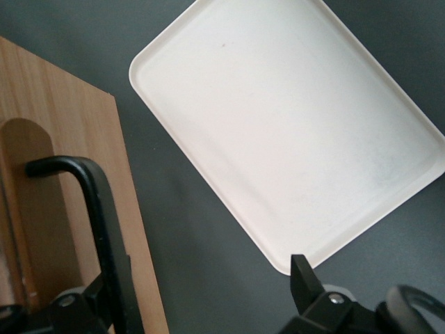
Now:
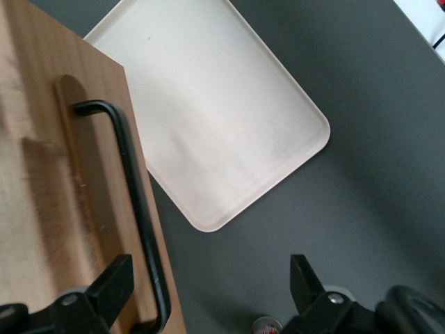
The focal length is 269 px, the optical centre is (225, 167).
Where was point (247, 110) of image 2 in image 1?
[343, 129]
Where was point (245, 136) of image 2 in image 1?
[339, 159]
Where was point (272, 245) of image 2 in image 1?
[372, 293]
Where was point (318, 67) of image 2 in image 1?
[431, 77]
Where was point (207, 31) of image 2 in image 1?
[294, 37]
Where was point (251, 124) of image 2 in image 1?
[347, 144]
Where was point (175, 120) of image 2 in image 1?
[254, 139]
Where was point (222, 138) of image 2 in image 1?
[312, 161]
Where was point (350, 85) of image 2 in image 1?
out of view
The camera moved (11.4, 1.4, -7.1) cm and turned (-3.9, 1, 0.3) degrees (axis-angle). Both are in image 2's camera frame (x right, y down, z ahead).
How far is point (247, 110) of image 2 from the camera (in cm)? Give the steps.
Same point in image 1: (343, 129)
Lens distortion: small
Without the rotation = (343, 129) rotated by (3.9, -1, -0.3) degrees = (339, 110)
Disparity in x = 339 - 247 = 92 px
Pixels from centre = 339 - 225 = 114 px
Depth = (focal length * move right - pixels from centre * move ahead) / disparity = (269 * 11.4 - 114 * (-7.1)) / 92 = (3066.6 - (-809.4)) / 92 = 3876 / 92 = 42.1 cm
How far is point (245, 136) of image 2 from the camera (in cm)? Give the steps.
Same point in image 1: (339, 159)
Lens distortion: small
Without the rotation = (339, 159) rotated by (3.9, -1, -0.3) degrees = (334, 140)
Disparity in x = 334 - 245 = 89 px
Pixels from centre = 334 - 225 = 109 px
Depth = (focal length * move right - pixels from centre * move ahead) / disparity = (269 * 11.4 - 109 * (-7.1)) / 89 = (3066.6 - (-773.9)) / 89 = 3840.5 / 89 = 43.2 cm
